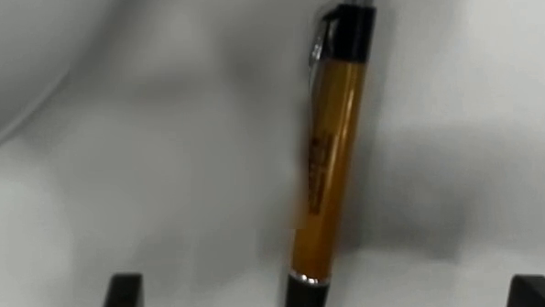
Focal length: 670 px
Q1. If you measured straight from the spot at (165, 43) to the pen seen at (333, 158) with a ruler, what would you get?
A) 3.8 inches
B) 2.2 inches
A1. B

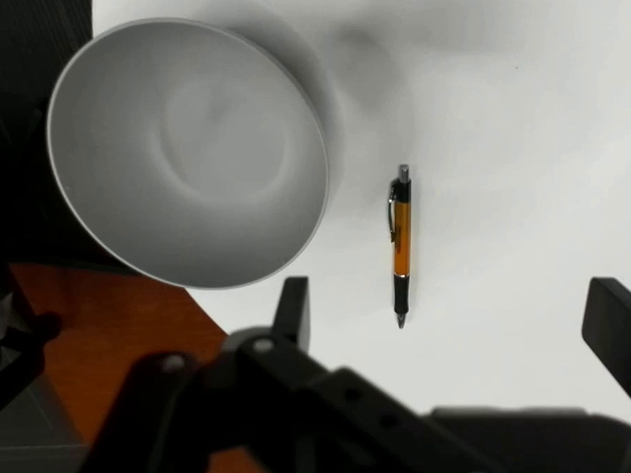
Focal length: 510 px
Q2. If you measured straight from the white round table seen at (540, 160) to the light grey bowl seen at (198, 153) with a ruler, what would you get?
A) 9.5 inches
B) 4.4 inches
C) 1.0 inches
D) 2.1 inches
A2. A

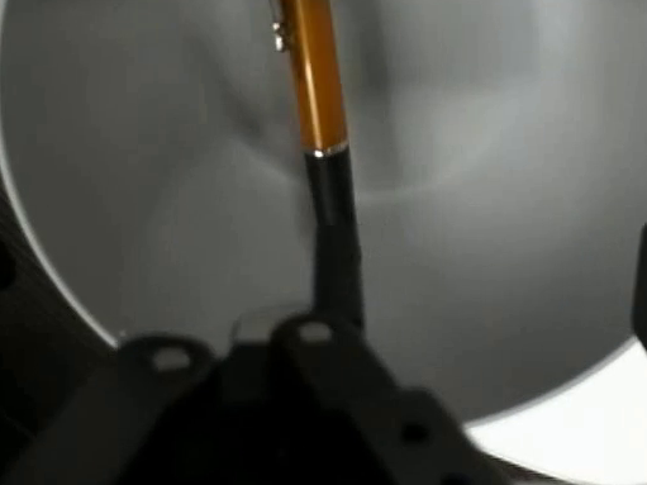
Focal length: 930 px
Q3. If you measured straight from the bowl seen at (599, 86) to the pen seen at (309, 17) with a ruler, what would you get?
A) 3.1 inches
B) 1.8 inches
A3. A

